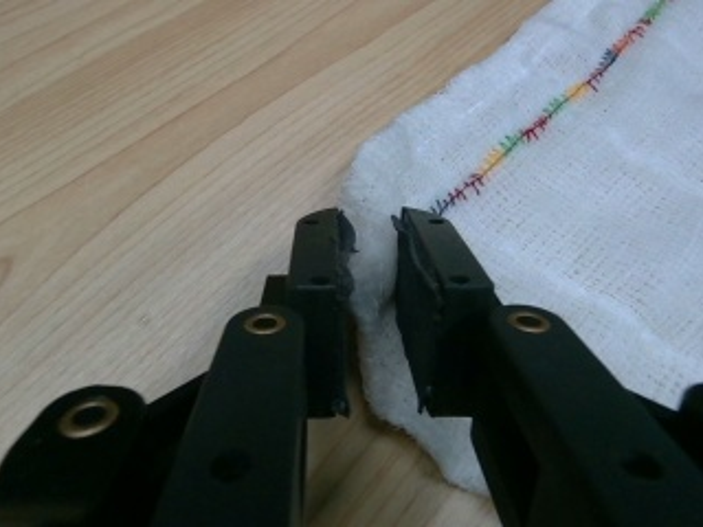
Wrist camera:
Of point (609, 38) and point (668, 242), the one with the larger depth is point (609, 38).
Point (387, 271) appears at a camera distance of 10.0 centimeters.
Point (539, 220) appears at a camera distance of 12.7 centimeters.
